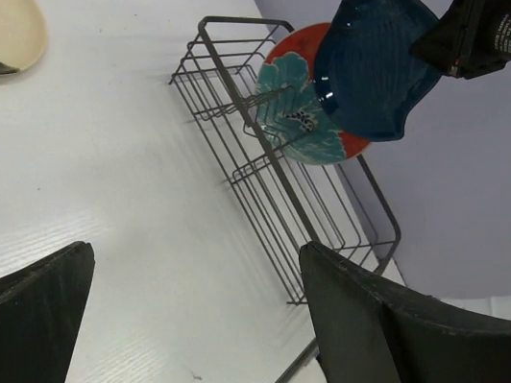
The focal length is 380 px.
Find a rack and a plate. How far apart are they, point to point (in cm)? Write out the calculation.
Rack: pixel (295, 203), depth: about 44.2 cm
Plate: pixel (292, 119), depth: about 61.9 cm
Offset in the image plane: about 14.4 cm
Depth offset = 61.9 - 44.2 = 17.7 cm
Total distance = sqrt(offset in the image plane^2 + depth offset^2) = sqrt(14.4^2 + 17.7^2) = 22.8 cm
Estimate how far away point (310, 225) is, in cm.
45.0
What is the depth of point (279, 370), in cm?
48.4
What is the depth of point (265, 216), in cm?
57.3
